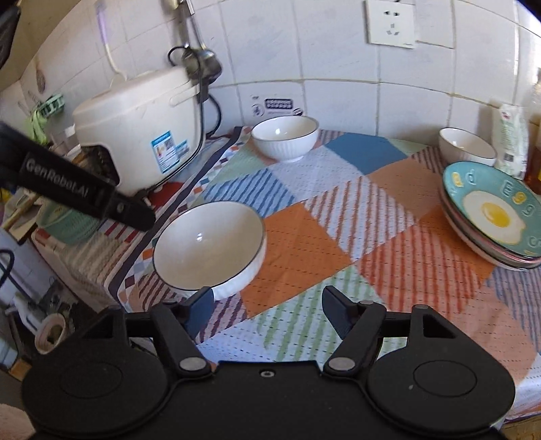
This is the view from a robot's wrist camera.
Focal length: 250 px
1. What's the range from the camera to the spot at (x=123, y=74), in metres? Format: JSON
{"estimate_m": 0.535}
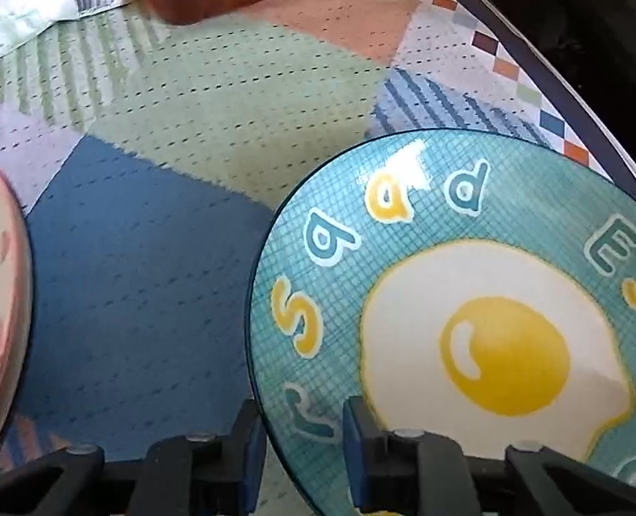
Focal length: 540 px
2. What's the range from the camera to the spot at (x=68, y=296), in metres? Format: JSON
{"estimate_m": 0.206}
